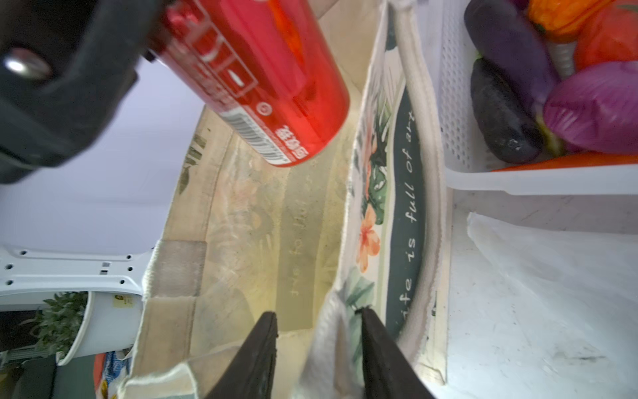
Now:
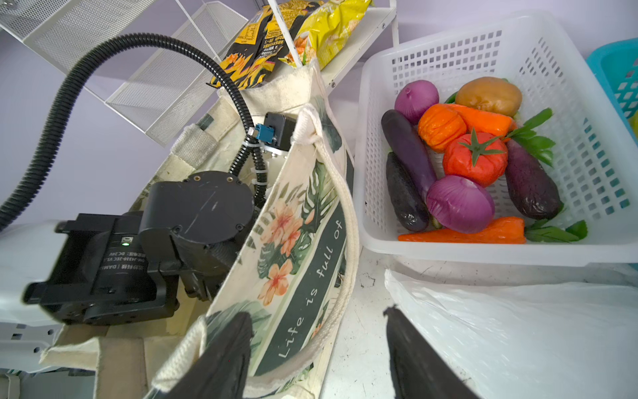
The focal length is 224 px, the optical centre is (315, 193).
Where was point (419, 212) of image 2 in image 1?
[527, 135]
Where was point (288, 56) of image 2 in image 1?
out of view
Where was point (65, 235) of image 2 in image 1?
moved
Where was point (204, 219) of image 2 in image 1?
moved
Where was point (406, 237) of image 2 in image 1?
[502, 172]
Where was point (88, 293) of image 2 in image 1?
moved
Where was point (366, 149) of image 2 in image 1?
[442, 56]
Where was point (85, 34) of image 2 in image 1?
out of view
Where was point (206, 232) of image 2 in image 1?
moved
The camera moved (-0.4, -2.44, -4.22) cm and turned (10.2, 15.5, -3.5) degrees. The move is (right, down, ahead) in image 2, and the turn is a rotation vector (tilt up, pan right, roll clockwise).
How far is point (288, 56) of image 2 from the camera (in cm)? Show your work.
Same point in image 1: out of view, so can't triangulate
Depth ≈ 36.6 cm
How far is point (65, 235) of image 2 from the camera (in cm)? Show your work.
Same point in image 1: it moved, so can't triangulate
Depth ≈ 16.8 cm
